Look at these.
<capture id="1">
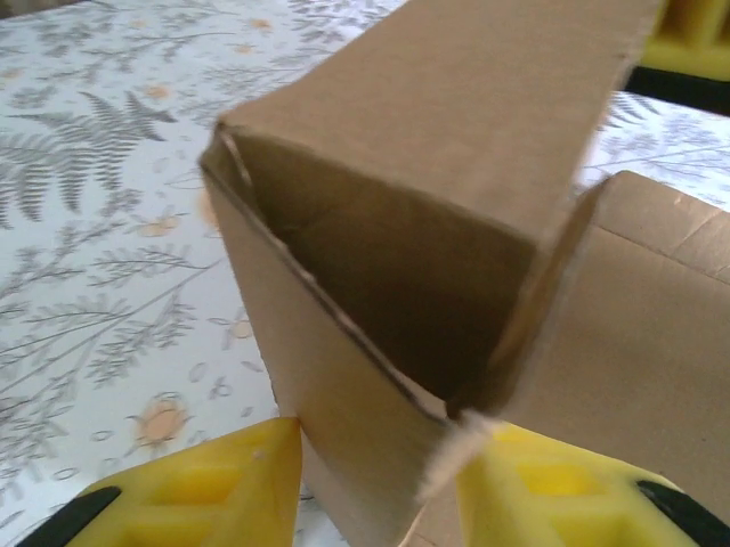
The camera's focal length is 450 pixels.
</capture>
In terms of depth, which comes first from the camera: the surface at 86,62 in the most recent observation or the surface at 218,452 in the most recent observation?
the surface at 218,452 in the most recent observation
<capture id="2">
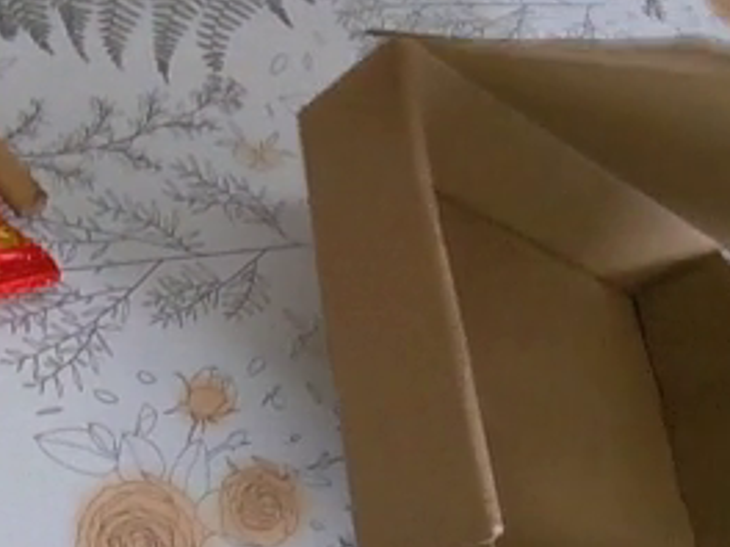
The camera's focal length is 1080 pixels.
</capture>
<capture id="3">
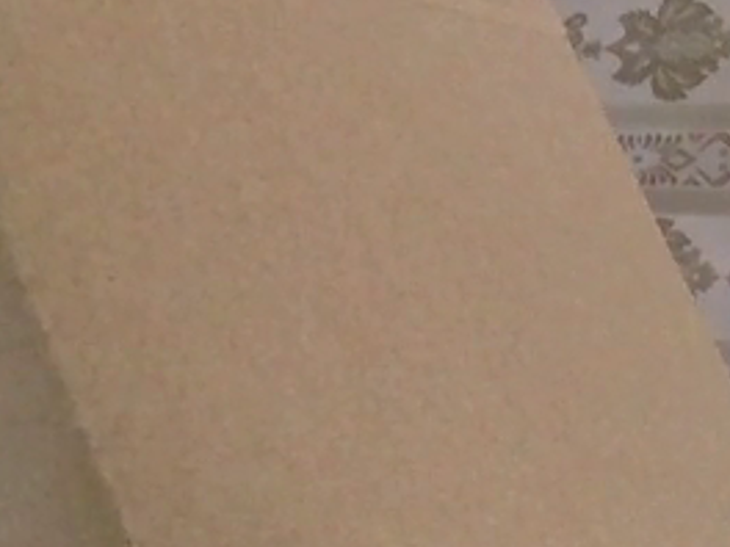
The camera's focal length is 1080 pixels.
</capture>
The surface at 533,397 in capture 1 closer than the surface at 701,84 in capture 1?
no
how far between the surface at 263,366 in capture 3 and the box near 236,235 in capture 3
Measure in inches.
0.6 inches
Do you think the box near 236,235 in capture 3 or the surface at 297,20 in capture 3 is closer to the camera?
the box near 236,235 in capture 3
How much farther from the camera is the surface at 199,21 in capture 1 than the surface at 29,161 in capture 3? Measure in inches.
10.4 inches
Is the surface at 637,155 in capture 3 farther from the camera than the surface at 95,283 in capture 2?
yes
